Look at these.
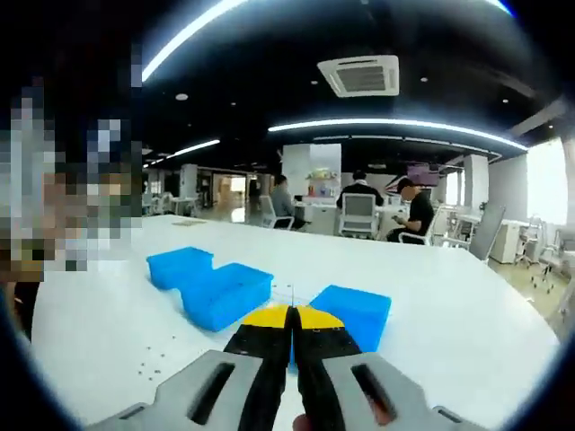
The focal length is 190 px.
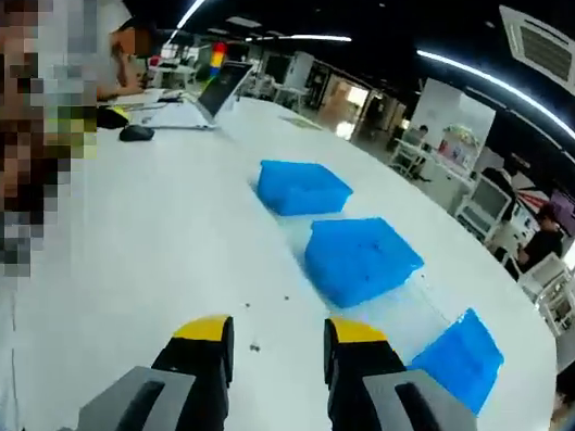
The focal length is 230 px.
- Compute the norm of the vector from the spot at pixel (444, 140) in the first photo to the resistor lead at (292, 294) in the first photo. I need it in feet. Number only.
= 16.8
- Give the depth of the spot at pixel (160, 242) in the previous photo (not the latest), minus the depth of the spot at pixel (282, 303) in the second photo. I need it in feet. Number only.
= 1.6
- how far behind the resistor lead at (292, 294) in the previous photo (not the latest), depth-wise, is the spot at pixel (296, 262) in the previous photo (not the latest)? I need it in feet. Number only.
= 0.7
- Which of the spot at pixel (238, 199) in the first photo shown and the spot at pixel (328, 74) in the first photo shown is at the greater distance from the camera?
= spot at pixel (238, 199) in the first photo shown
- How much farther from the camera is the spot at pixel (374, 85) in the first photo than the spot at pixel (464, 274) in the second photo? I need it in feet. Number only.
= 4.5
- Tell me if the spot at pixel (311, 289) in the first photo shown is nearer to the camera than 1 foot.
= no
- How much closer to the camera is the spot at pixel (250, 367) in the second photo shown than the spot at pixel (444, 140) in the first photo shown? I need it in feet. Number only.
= 10.0
